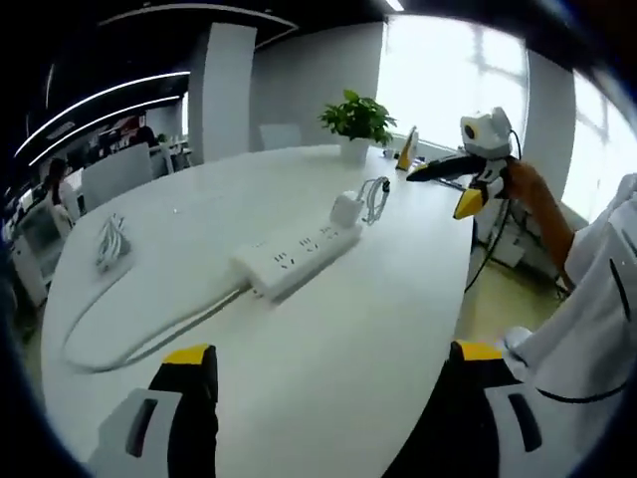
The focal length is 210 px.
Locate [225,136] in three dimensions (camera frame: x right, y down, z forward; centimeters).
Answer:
(-135.9, -149.4, 229.2)

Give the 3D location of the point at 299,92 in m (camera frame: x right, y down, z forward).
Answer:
(-0.399, -2.229, 2.378)

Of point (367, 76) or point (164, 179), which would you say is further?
point (367, 76)

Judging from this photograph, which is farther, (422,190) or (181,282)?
(422,190)

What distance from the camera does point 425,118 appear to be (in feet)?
5.684

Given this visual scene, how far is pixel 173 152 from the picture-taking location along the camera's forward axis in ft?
4.311

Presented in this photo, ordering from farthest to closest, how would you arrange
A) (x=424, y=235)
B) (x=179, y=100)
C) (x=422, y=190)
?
1. (x=179, y=100)
2. (x=422, y=190)
3. (x=424, y=235)

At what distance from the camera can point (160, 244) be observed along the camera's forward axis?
0.991ft

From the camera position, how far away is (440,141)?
5.788 feet

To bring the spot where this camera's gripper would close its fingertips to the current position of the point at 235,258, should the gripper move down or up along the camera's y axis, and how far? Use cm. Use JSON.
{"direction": "up", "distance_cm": 3.9}

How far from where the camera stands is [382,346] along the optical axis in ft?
0.622

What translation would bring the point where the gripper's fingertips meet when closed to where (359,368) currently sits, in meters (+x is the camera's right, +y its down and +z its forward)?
(0.032, 0.059, 0.045)

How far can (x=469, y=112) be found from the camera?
141.6cm

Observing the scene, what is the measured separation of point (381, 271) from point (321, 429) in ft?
0.712

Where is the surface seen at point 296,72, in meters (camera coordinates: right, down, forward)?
(-0.449, -2.556, 2.232)

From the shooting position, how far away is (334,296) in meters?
0.245

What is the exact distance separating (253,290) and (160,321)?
0.128m

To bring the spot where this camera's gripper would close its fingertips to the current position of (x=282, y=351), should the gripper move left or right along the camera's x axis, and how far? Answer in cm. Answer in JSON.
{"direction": "left", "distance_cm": 4.0}

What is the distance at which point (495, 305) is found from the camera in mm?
1206

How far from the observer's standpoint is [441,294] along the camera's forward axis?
0.253 meters

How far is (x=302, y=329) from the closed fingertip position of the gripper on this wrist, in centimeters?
8.8

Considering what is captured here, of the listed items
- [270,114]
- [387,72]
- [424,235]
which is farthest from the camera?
[270,114]

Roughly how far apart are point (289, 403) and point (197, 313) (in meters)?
0.144

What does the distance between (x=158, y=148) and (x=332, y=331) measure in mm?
1871

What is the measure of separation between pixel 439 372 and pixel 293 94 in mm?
3348

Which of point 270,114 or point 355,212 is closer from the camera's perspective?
point 355,212

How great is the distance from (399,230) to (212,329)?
1.169 feet
